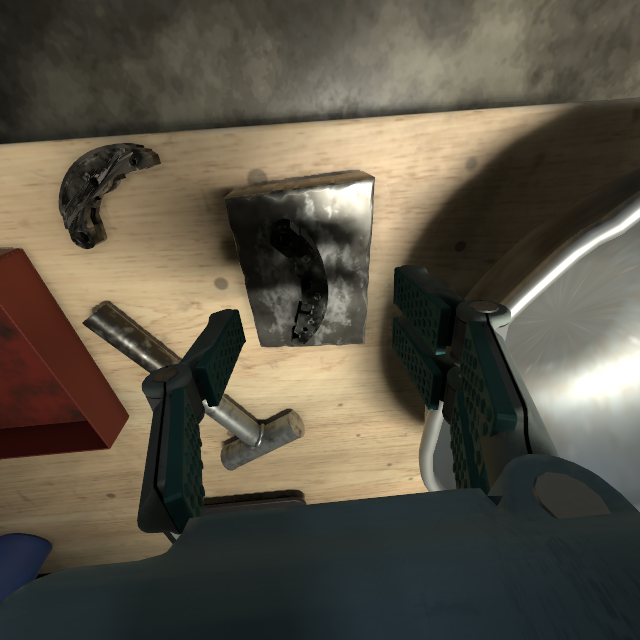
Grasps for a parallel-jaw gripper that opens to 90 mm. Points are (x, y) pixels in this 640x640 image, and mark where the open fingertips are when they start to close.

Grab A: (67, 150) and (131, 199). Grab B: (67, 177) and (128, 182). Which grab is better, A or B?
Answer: A

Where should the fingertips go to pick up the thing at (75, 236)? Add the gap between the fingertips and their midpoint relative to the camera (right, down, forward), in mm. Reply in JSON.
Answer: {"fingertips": [[60, 154], [127, 206]], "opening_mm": 44, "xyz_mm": [-149, -92, 190]}

